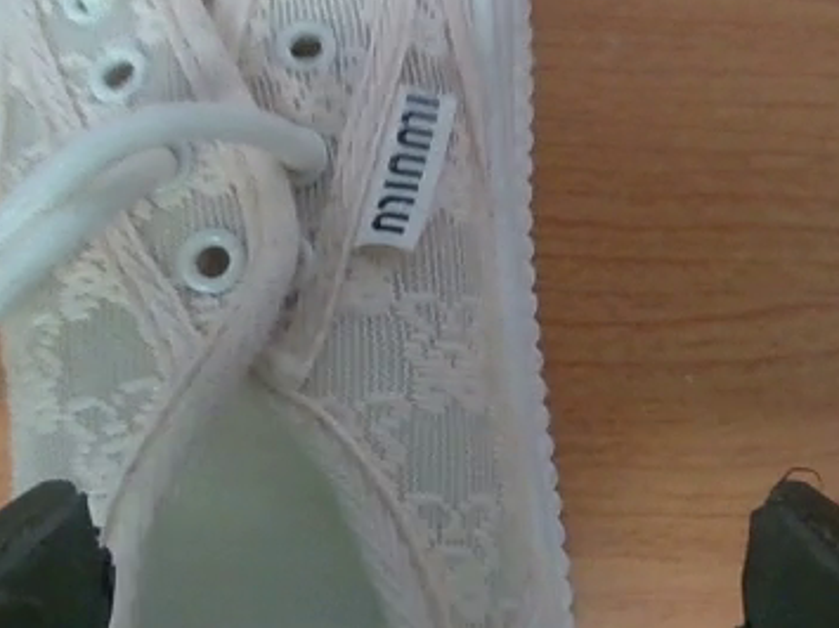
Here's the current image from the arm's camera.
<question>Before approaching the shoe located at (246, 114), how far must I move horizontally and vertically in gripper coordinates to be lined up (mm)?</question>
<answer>left 24 mm, then up 29 mm</answer>
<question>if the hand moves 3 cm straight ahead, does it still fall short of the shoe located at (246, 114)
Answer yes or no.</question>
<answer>yes</answer>
